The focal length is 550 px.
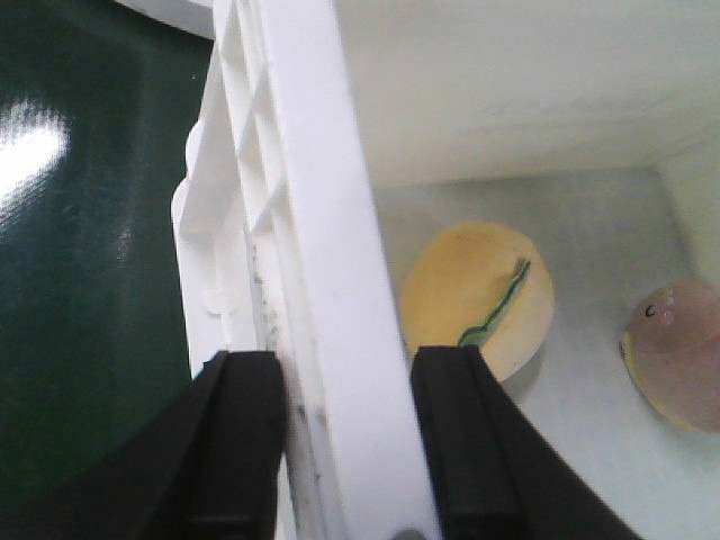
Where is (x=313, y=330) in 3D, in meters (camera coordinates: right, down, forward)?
(-0.005, 0.014, 0.090)

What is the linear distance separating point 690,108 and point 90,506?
1.267 feet

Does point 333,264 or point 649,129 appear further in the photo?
point 649,129

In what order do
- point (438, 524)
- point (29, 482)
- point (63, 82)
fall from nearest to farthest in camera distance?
point (438, 524) → point (29, 482) → point (63, 82)

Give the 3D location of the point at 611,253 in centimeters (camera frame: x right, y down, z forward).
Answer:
(19.3, 0.6, 40.7)

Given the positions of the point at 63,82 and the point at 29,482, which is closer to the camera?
the point at 29,482

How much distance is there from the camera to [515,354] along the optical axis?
285 mm

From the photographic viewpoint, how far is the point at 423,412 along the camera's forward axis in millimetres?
88

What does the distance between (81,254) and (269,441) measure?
10.68 inches

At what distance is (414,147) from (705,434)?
27.3cm

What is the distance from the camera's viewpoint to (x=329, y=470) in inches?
3.35

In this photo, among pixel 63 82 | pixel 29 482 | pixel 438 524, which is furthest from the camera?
pixel 63 82

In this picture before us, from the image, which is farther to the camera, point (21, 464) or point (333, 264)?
point (21, 464)

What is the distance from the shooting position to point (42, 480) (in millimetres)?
279

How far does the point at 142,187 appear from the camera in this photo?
342mm

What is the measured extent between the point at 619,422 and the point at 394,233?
0.19 m

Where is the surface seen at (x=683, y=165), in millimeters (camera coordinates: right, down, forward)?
(257, -61, 426)

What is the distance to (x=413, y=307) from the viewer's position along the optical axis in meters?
0.29

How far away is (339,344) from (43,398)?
26.4 cm

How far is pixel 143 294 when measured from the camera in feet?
1.06

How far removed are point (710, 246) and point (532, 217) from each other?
137 millimetres

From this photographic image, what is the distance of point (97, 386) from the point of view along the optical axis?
300 mm

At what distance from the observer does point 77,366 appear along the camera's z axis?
0.30 metres
